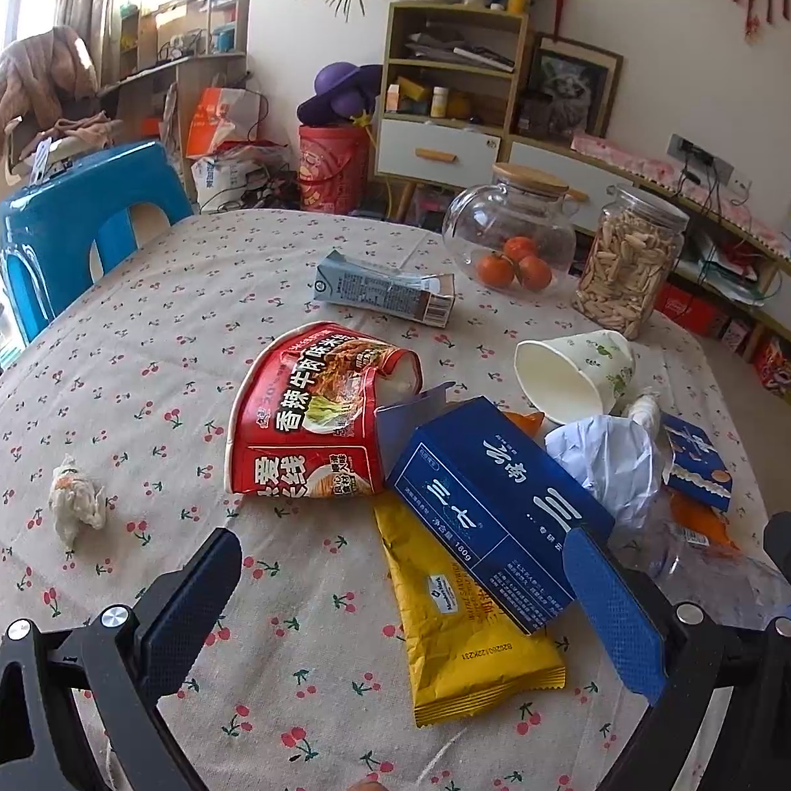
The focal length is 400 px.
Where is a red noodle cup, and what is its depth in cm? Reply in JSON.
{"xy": [306, 413], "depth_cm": 20.7}
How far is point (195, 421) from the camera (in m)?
0.245
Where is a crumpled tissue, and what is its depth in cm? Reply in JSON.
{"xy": [74, 501], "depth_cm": 17.0}
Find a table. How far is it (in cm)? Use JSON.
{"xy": [164, 329], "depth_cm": 31.0}
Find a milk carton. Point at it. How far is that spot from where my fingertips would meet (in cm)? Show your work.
Where the fingertips would meet: at (401, 525), depth ≈ 13.1 cm
Milk carton: at (378, 293), depth ≈ 32.1 cm
Forward = object depth − fingertip depth = 32.1 − 13.1 = 19.0 cm
Right of the fingertips ≈ -2.0 cm
Down from the fingertips ≈ -14.1 cm
Total distance = √(forward² + right² + down²) = √(19.0² + (-2.0)² + (-14.1)²) = 23.7 cm
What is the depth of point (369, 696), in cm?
15.3
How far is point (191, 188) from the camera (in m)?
1.352
